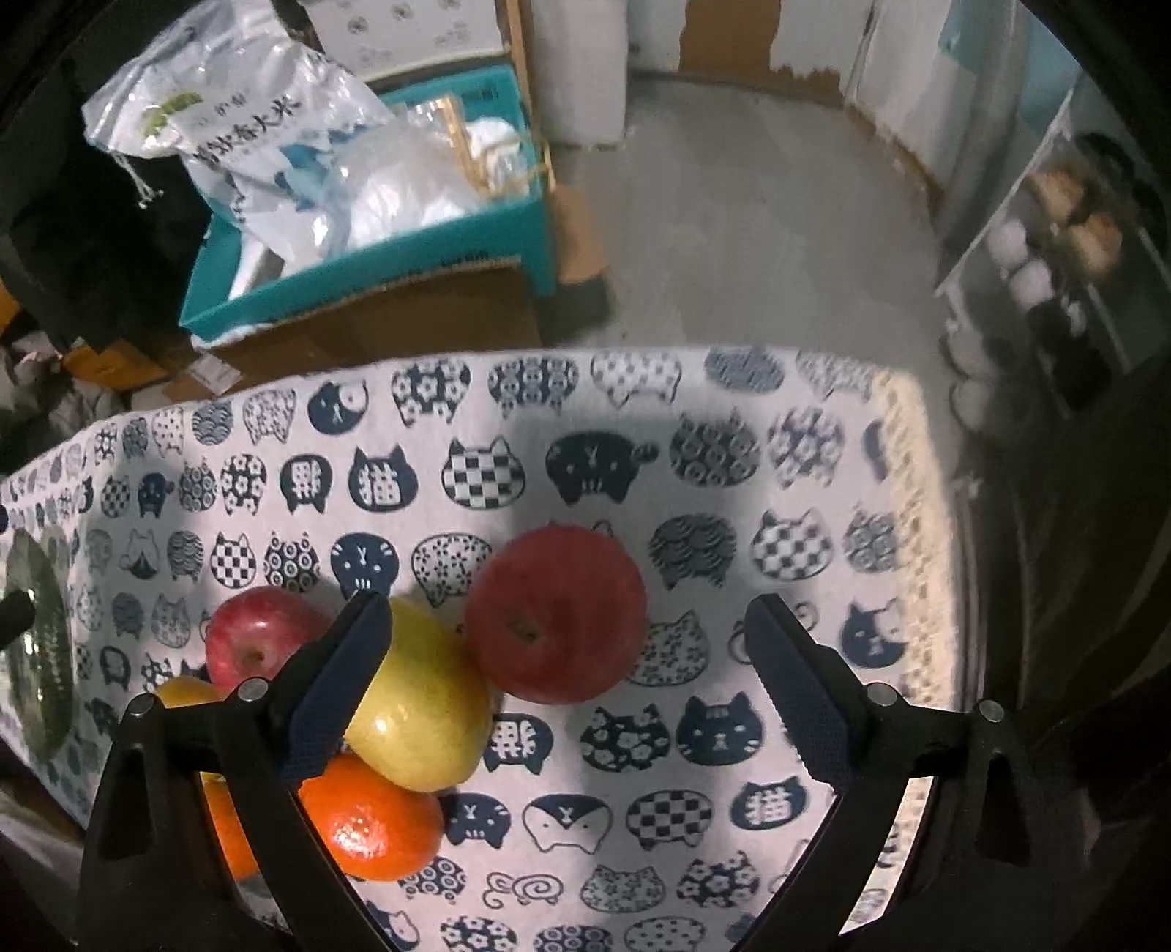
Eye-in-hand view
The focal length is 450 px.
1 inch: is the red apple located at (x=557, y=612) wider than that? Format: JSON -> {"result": true}
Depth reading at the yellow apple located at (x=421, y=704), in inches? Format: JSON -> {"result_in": 5.6}
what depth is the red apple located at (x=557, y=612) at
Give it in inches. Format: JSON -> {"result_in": 5.8}
